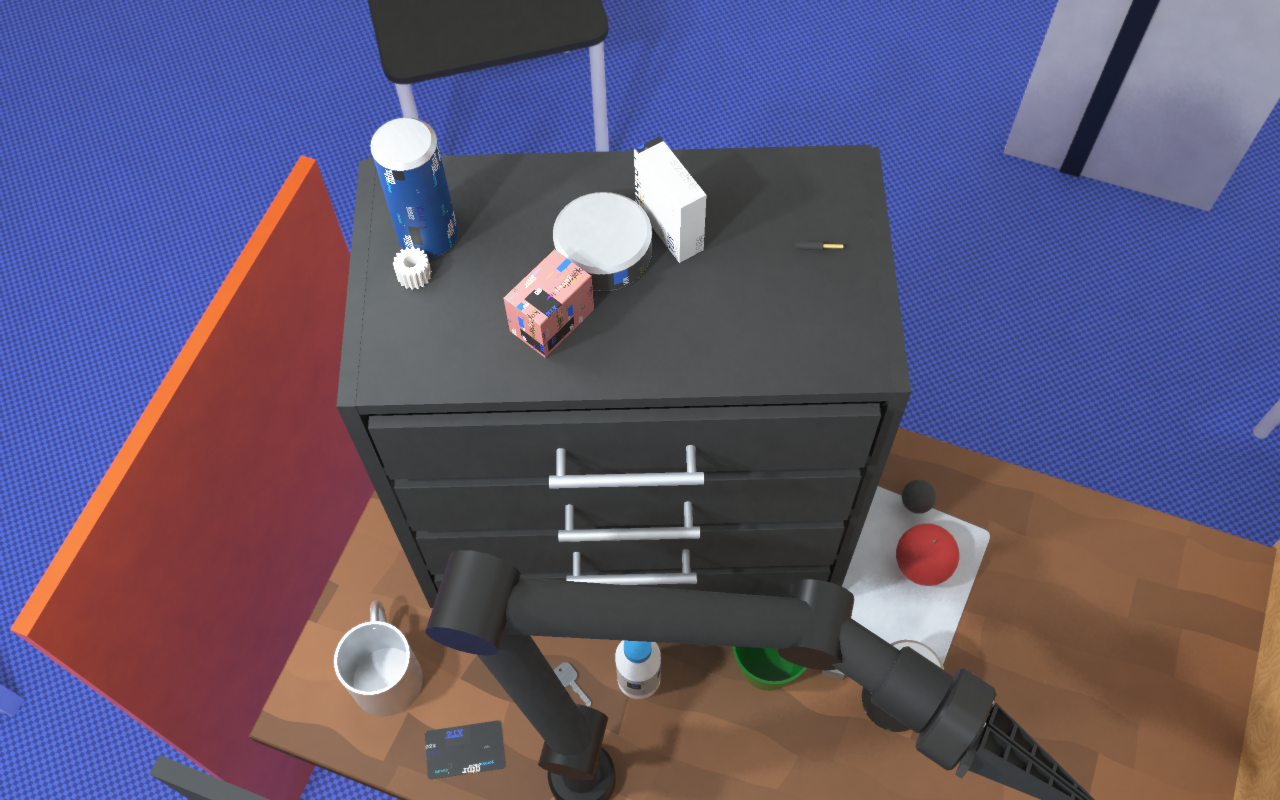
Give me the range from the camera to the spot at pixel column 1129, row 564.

1.58 m

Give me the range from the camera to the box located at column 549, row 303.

1.09 m

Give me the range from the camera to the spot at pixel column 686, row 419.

1.12 m

